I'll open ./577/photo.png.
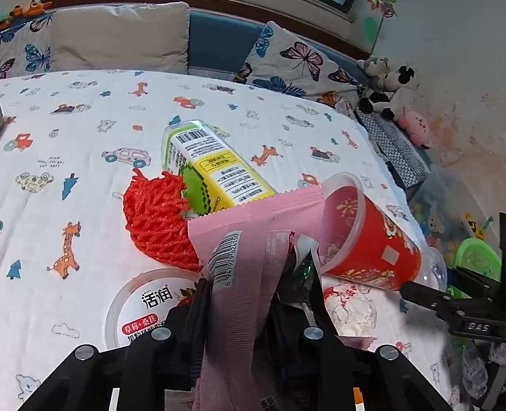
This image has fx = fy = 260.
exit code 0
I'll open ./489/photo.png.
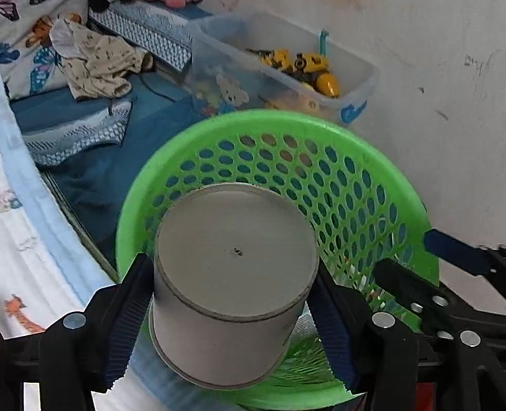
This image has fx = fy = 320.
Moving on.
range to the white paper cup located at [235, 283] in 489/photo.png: 0.09 m.
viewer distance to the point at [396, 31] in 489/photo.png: 0.65 m.
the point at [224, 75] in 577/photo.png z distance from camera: 1.04 m.
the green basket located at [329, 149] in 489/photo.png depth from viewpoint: 0.33 m.
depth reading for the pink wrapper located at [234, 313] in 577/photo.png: 0.09 m.
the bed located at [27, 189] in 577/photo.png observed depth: 0.18 m.
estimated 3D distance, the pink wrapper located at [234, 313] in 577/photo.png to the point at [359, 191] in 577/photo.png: 0.14 m.
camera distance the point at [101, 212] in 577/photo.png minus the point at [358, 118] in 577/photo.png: -1.00 m.
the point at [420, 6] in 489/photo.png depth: 0.57 m.
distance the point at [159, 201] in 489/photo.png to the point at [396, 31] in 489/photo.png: 0.73 m.
